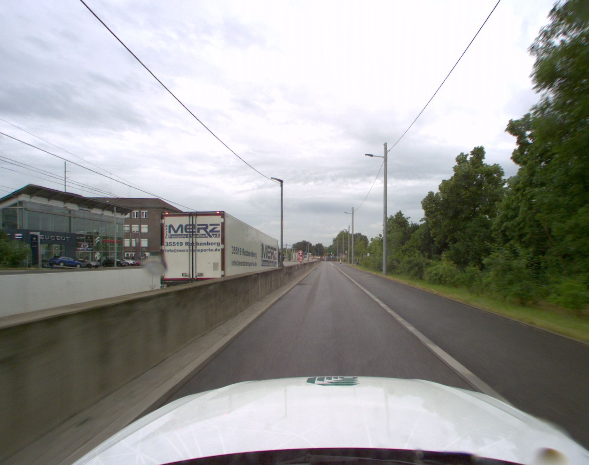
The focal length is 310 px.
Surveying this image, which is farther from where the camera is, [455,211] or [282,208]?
[455,211]

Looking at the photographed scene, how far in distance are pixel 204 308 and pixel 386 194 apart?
22505mm

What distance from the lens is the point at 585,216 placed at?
31.9ft

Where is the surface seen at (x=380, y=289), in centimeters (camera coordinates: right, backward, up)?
(381, -1331, -250)

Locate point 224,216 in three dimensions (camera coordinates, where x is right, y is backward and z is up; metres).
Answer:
(-2.70, -12.85, 0.58)

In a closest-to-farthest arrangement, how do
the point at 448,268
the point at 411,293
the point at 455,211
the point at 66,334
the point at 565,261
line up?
the point at 66,334
the point at 411,293
the point at 565,261
the point at 448,268
the point at 455,211

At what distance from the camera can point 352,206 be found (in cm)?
5845

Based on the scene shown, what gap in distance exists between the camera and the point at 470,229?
1830 centimetres

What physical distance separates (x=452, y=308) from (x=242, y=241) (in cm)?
1033

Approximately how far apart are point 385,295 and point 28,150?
35.8ft

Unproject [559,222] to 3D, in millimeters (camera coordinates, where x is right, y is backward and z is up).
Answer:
(11187, -12127, 436)

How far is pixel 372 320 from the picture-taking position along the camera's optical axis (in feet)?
23.5

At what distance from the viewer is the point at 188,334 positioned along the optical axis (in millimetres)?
5372

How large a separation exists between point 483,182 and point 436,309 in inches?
793

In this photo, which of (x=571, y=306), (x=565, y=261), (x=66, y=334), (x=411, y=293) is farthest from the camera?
(x=565, y=261)

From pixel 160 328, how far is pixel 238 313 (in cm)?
363

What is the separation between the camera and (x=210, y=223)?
1239 centimetres

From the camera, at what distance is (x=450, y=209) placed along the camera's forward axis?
2369 centimetres

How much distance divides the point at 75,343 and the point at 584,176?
710 inches

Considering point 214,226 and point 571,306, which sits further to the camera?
point 214,226

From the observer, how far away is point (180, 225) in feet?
41.0

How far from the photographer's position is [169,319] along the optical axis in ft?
15.6
